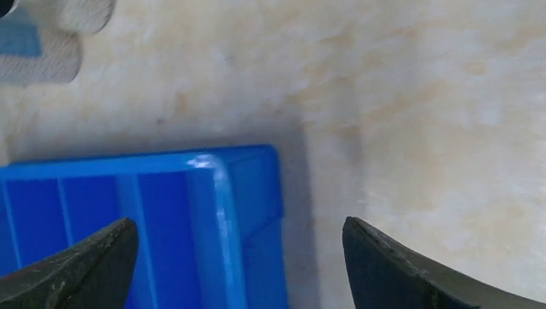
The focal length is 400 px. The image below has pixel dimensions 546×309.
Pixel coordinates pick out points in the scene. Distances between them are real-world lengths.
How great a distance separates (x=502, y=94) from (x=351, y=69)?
89 millimetres

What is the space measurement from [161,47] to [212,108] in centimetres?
7.0

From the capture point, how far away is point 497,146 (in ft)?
0.783

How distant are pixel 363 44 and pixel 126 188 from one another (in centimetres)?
24.0

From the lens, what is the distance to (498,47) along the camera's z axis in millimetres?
232

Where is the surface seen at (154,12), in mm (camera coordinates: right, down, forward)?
(-98, -117, 325)

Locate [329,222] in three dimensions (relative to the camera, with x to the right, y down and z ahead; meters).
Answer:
(0.040, 0.049, 0.287)

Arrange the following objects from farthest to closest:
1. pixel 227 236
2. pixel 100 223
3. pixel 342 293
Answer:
pixel 100 223
pixel 342 293
pixel 227 236

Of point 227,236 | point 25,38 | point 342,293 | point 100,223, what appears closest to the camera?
point 227,236

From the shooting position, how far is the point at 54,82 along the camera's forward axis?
360mm

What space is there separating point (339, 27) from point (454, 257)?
0.166m

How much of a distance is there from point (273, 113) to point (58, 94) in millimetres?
236

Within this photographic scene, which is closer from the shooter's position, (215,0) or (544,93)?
(544,93)

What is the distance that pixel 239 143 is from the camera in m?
0.309

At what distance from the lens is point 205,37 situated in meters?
0.308

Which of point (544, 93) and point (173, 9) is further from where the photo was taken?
point (173, 9)

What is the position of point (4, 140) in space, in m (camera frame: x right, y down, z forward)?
(-0.310, -0.017, 0.434)

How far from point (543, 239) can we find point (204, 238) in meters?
0.237

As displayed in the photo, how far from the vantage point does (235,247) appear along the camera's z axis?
22.2cm

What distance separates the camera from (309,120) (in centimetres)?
28.3

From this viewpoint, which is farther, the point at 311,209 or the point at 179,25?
the point at 179,25

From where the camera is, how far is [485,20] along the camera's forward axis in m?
0.233

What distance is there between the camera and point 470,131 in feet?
0.797
